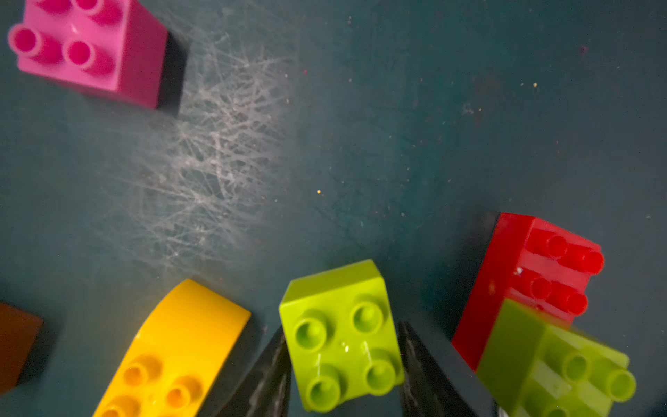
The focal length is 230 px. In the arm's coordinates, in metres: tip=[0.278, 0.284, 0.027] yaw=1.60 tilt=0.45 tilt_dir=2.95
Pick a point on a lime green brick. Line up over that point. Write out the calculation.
Lime green brick: pixel (340, 347)
Spot straight below the gripper: (339, 338)
Error right in the picture: about -0.003 m
Error up in the picture: about 0.009 m (as if seen from straight overhead; perspective puts the point's pixel below the landing spot)
Picture right, in the arm's axes = (cos(yaw), sin(yaw)) = (cos(1.60), sin(1.60)) = (-0.029, 1.000)
Picture up, in the arm's axes = (-sin(yaw), cos(yaw)) = (-1.000, -0.029)
Move = error right * picture right + error up * picture up = -0.003 * (-0.029, 1.000) + 0.009 * (-1.000, -0.029) = (-0.009, -0.003) m
New position = tip + move = (0.278, 0.284) + (-0.009, -0.003) = (0.269, 0.281) m
Length of the move = sqrt((-0.009)^2 + (-0.003)^2) = 0.009 m
Lined up to begin with (within 0.02 m)? 0.009 < 0.02, so yes
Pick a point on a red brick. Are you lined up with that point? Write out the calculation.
Red brick: pixel (523, 266)
Spot straight below the gripper: (339, 338)
Error right in the picture: about 0.073 m
Error up in the picture: about 0.028 m
Picture right, in the arm's axes = (cos(yaw), sin(yaw)) = (cos(1.60), sin(1.60)) = (-0.029, 1.000)
Picture up, in the arm's axes = (-sin(yaw), cos(yaw)) = (-1.000, -0.029)
Move = error right * picture right + error up * picture up = 0.073 * (-0.029, 1.000) + 0.028 * (-1.000, -0.029) = (-0.030, 0.072) m
New position = tip + move = (0.278, 0.284) + (-0.030, 0.072) = (0.248, 0.356) m
Length of the move = sqrt((-0.030)^2 + 0.072^2) = 0.078 m
Lined up (within 0.02 m)? 0.078 >= 0.02, so no
